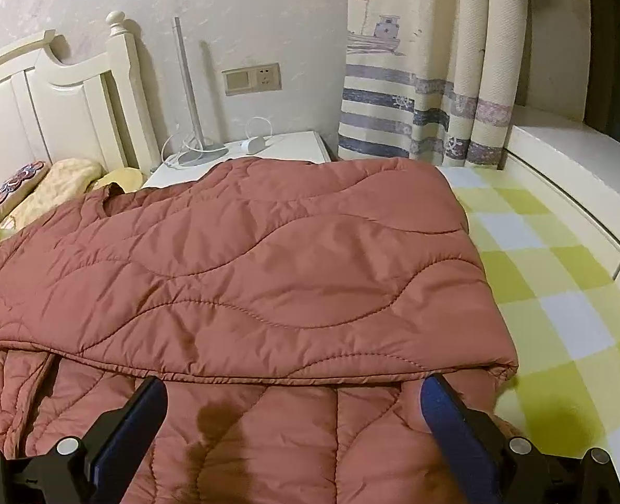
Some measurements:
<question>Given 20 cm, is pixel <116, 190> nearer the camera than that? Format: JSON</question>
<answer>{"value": false}</answer>
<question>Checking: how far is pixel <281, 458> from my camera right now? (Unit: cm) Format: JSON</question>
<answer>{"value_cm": 10.4}</answer>
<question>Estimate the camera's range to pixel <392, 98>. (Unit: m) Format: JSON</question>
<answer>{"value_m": 0.659}</answer>
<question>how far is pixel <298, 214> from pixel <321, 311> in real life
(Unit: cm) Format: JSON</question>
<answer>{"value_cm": 7.3}</answer>
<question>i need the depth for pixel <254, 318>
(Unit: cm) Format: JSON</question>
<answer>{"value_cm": 15.1}</answer>
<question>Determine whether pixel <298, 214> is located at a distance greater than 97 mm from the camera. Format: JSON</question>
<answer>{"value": true}</answer>
